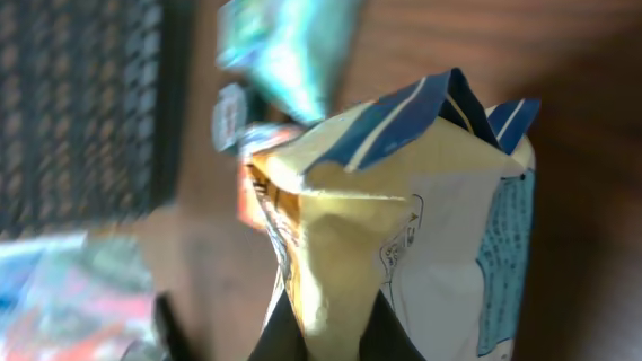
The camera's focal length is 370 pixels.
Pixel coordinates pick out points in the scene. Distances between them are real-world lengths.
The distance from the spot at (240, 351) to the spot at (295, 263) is 0.35 m.
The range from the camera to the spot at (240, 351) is 0.37 m.
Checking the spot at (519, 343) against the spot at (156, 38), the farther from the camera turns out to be the spot at (156, 38).
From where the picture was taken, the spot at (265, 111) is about 0.30 m away.
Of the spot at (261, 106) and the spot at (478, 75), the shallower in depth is the spot at (478, 75).
